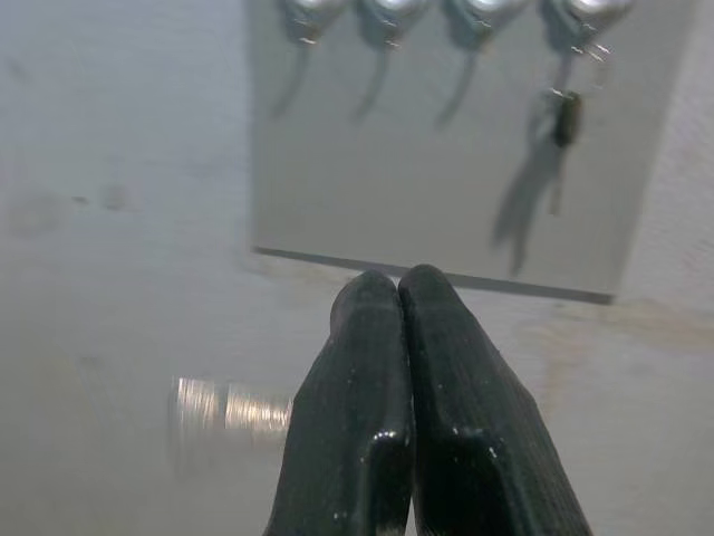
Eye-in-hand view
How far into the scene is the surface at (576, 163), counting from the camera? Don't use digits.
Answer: thirteen inches
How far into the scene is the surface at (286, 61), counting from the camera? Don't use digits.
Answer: fourteen inches
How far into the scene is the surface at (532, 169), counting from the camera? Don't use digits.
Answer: thirteen inches
